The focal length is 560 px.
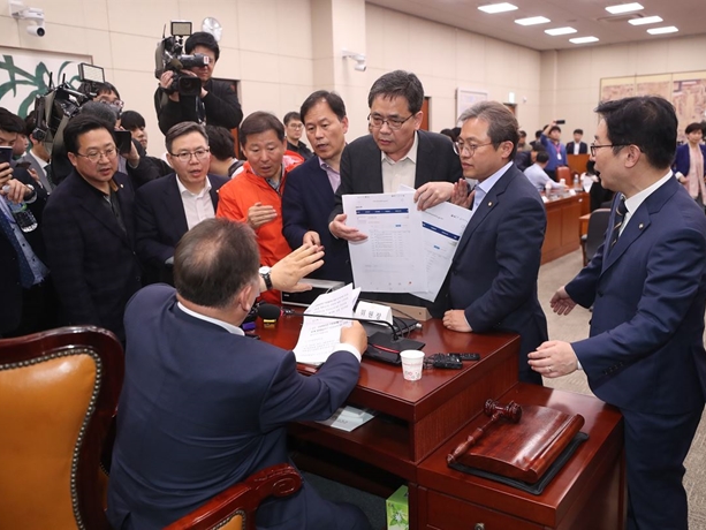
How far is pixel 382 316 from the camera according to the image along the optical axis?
1720 mm

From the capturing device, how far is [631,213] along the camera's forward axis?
1704mm

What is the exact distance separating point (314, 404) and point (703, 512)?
1836mm

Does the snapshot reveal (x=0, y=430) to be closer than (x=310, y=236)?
Yes

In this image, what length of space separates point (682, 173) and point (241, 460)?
713 cm

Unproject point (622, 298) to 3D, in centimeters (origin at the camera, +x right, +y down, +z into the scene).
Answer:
(80, 10, 168)

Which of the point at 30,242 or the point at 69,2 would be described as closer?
the point at 30,242

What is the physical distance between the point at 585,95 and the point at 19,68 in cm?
1318

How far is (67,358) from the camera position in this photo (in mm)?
1234

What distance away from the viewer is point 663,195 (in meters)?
1.63

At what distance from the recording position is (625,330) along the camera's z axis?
61.4 inches

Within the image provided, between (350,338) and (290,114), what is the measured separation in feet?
15.0

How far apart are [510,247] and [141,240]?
5.67 feet

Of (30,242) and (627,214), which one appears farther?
(30,242)

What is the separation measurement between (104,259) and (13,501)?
1.24 metres

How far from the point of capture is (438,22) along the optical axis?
10.8 metres

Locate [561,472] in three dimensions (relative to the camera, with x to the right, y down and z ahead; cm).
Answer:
(51, 51, 138)

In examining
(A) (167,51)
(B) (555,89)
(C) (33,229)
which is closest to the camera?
(C) (33,229)

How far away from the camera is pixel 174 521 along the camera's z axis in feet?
4.30

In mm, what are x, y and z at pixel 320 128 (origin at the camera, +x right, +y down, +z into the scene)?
(-136, -574, 2356)

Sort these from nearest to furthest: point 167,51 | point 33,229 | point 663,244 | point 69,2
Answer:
point 663,244, point 33,229, point 167,51, point 69,2

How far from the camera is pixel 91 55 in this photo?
571cm

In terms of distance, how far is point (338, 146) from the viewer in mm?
2404
